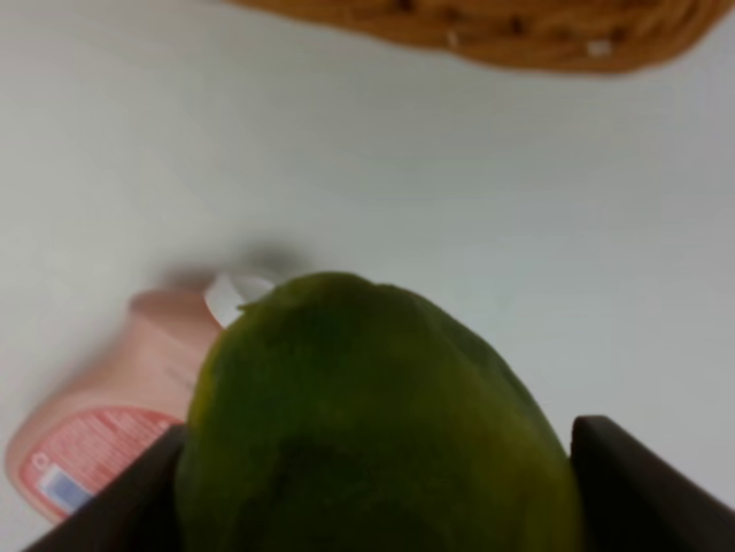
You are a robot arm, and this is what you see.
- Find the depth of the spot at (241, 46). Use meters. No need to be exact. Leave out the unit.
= 0.24
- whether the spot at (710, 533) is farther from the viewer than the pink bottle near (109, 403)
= no
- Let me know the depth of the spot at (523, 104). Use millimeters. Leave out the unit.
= 249
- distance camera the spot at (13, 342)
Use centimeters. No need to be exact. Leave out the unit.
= 26
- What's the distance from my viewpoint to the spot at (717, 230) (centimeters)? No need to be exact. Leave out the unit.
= 27
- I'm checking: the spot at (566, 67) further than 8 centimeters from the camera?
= yes
